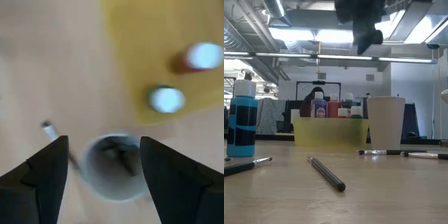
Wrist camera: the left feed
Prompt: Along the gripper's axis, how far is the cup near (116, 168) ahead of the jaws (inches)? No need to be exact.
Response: About 5 in, forward only.

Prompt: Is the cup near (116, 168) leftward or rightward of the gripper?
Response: For the cup near (116, 168), it's right.

